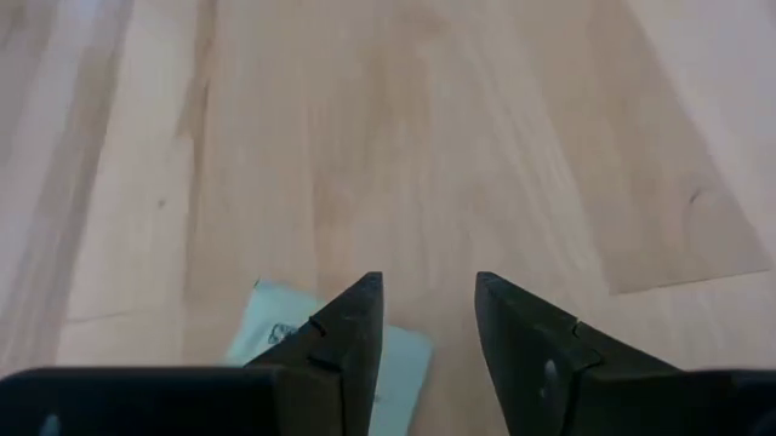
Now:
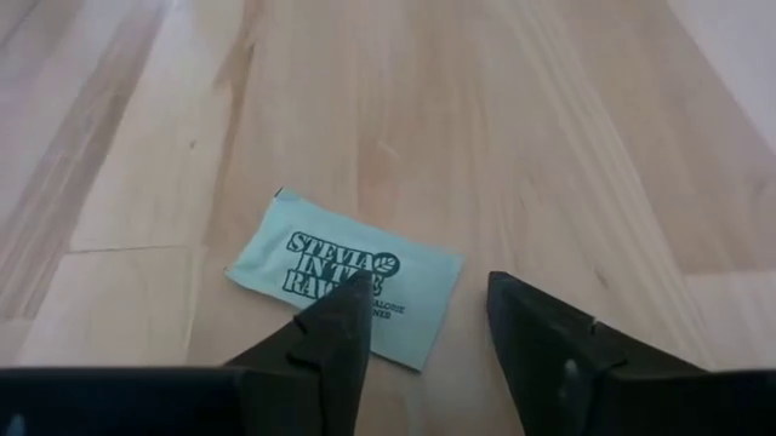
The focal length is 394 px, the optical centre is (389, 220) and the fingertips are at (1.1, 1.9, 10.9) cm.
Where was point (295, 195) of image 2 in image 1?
[271, 283]
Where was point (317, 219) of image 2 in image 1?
[289, 304]
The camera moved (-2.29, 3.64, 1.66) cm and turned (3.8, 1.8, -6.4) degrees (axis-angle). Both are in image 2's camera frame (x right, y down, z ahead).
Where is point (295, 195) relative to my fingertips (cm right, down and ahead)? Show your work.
Same point in image 1: (271, 283)
Lens distortion: small
Without the rotation = (271, 283) rotated by (-3.8, -1.8, 6.4) degrees = (248, 296)
Parallax in y = 296 - 195 = 101 px
Pixels from centre = 296 - 220 = 76 px
Depth = (focal length * move down - pixels from centre * move ahead) / parallax = (394 * 3.64 - 76 * 1.66) / 101 = (1434.16 - 126.16) / 101 = 1308 / 101 = 13.0 cm
Right of the camera = (x - centre x) * depth / focal length = (295 - 389) * 13.0 / 394 = -3.1 cm
Down from the camera = (y - centre y) * depth / focal length = (195 - 220) * 13.0 / 394 = -0.8 cm
Offset = (right, down, depth) - fingertips = (-3.1, -0.8, 13.0) - (1.1, 1.9, 10.9) = (-4.2, -2.7, 2.1) cm
If I closed now, would that point be between the fingertips? no
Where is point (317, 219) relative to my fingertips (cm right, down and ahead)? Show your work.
Same point in image 1: (289, 304)
Lens distortion: small
Without the rotation = (289, 304) rotated by (-3.8, -1.8, 6.4) degrees = (264, 320)
Parallax in y = 320 - 219 = 101 px
Pixels from centre = 320 - 220 = 100 px
Depth = (focal length * move down - pixels from centre * move ahead) / parallax = (394 * 3.64 - 100 * 1.66) / 101 = (1434.16 - 166) / 101 = 1268.16 / 101 = 12.6 cm
Right of the camera = (x - centre x) * depth / focal length = (317 - 389) * 12.6 / 394 = -2.3 cm
Down from the camera = (y - centre y) * depth / focal length = (219 - 220) * 12.6 / 394 = 0.0 cm
Offset = (right, down, depth) - fingertips = (-2.3, 0.0, 12.6) - (1.1, 1.9, 10.9) = (-3.4, -1.9, 1.7) cm
If I closed now, would that point be between the fingertips? no
